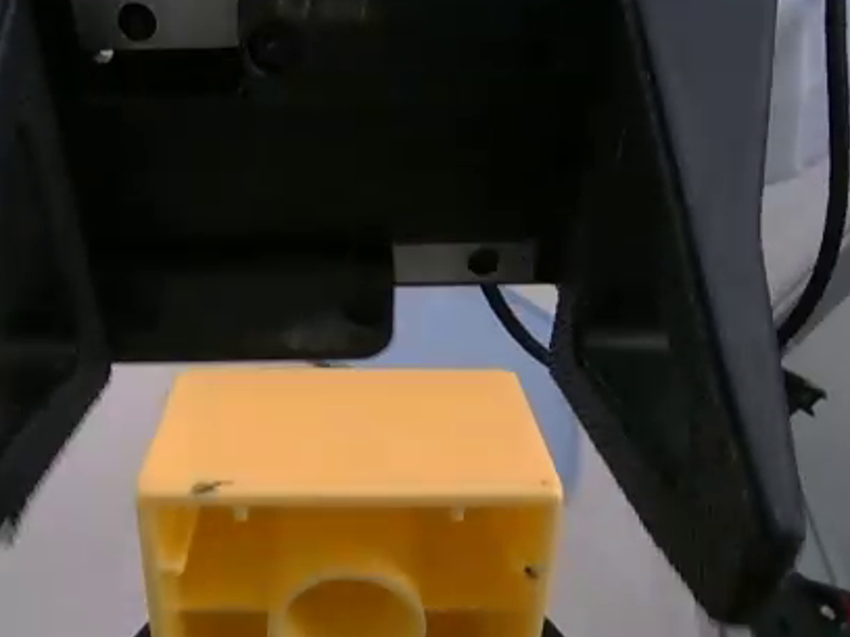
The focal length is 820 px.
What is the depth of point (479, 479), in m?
0.060
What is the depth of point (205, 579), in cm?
6.5
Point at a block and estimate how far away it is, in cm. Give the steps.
Position in the image: (349, 464)
Edges: (147, 603), (546, 603)
Size in the image = 546 - 147 = 399 px
True size: about 3.1 cm
Distance from the camera = focal length * true size / size in the image = 820 * 3.1 / 399 = 6.4 cm
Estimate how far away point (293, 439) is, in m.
0.065
